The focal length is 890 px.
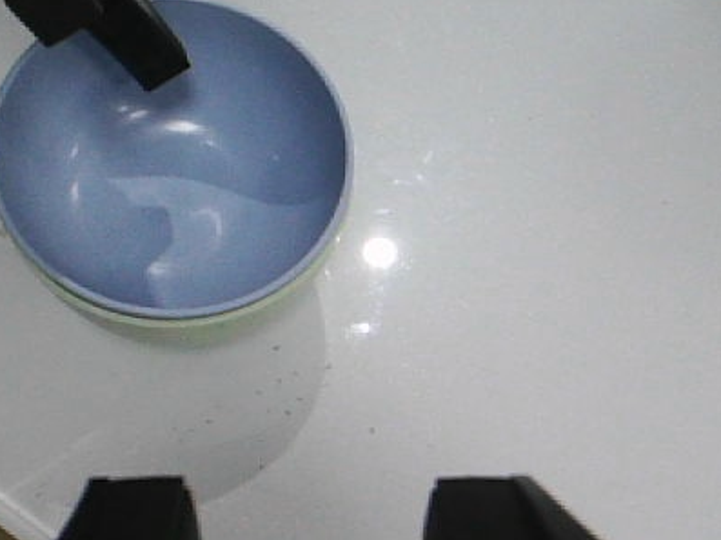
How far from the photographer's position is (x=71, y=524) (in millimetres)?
95

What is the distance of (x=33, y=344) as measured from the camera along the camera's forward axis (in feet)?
1.195

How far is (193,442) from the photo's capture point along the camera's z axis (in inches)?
13.72

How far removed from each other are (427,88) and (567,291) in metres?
0.128

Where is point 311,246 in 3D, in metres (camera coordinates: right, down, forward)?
(-0.019, -0.009, 0.345)

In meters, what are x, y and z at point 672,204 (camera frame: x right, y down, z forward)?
(0.143, -0.030, 0.429)

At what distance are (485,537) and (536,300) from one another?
306 mm

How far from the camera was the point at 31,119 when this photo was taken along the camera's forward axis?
34.1cm

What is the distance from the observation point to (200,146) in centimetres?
39.1

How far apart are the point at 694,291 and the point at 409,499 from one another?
0.527 ft

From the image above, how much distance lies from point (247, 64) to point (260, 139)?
0.032 meters

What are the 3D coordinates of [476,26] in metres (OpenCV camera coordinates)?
(0.060, -0.127, 0.481)

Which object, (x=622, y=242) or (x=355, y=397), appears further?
(x=622, y=242)

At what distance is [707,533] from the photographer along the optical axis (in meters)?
0.349

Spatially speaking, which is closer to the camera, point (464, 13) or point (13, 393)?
point (13, 393)

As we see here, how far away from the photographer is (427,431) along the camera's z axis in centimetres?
36.0

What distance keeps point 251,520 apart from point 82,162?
163 millimetres

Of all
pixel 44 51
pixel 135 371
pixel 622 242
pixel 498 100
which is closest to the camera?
pixel 44 51

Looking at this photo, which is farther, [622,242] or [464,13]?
[464,13]

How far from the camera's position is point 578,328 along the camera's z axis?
0.391 meters

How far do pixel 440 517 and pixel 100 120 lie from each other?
309mm

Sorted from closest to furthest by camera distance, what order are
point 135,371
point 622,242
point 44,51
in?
point 44,51 → point 135,371 → point 622,242

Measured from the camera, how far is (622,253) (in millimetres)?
413
